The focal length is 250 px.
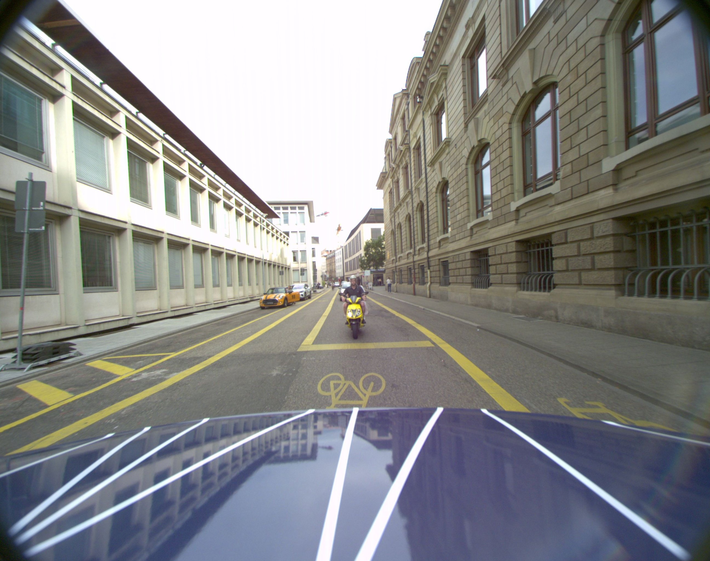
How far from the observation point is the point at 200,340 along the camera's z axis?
26.2 ft

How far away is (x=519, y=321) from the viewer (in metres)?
8.42

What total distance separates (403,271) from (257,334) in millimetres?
19458

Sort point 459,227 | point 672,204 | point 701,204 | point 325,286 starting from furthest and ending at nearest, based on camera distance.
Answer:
point 325,286, point 459,227, point 672,204, point 701,204

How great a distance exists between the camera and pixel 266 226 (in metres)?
27.3

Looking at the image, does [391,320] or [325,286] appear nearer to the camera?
[391,320]

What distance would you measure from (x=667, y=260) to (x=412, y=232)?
668 inches

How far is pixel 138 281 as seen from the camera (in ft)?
35.0

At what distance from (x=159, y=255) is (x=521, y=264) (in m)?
15.3

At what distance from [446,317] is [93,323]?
12.9 metres

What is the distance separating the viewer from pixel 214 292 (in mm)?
15987

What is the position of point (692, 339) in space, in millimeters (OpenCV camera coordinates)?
(5918, 993, 4394)

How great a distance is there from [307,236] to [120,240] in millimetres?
32910

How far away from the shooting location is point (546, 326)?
7422mm

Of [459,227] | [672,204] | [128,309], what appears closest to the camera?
[672,204]

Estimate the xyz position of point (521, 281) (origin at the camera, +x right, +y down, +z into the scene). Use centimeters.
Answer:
(592, -7, 896)

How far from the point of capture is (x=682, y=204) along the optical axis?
451 cm

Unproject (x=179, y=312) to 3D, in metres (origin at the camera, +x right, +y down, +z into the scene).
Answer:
(-8.89, 1.49, 12.55)

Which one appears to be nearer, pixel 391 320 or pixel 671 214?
pixel 671 214

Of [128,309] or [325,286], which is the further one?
[325,286]

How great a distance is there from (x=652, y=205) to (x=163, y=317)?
16.4 meters

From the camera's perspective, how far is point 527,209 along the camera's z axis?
8518mm

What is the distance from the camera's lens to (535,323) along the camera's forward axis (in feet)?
26.0
